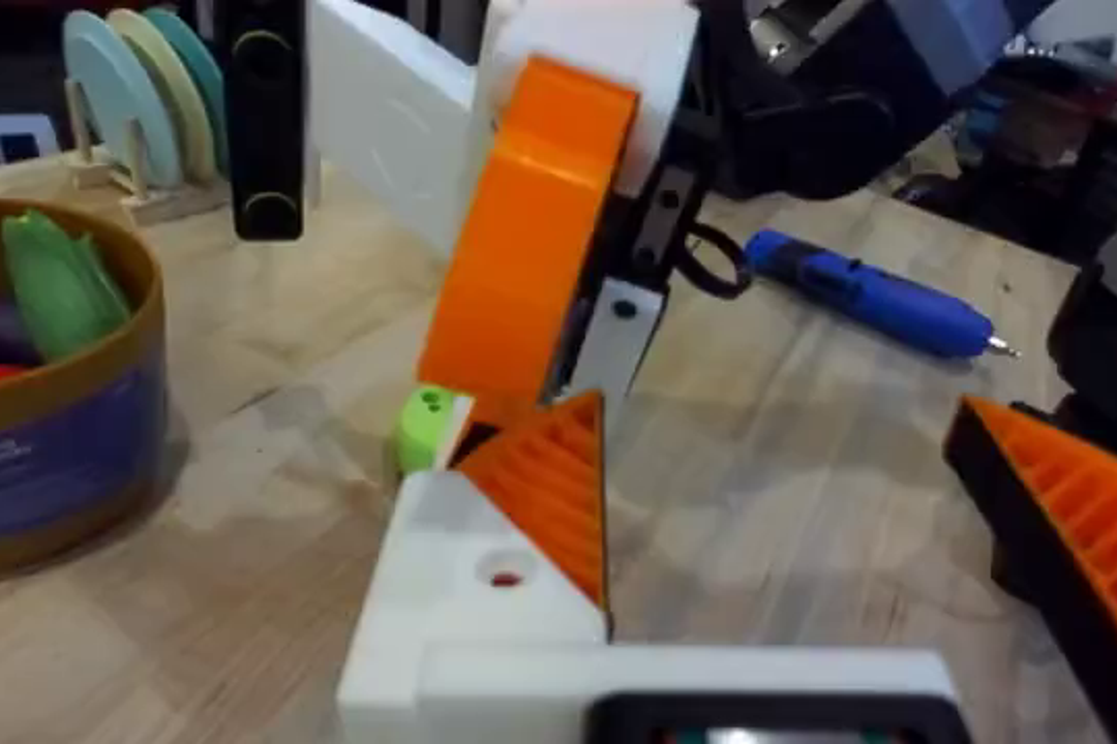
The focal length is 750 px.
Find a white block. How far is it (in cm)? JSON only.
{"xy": [592, 44], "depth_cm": 12.2}
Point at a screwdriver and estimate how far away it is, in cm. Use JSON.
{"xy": [869, 292], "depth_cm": 60.1}
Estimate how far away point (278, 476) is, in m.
0.36
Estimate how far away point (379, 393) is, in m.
0.42
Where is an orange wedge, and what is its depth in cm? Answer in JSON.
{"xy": [538, 230], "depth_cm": 11.2}
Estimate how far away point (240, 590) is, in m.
0.31
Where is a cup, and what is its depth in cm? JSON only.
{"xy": [52, 416], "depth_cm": 25.7}
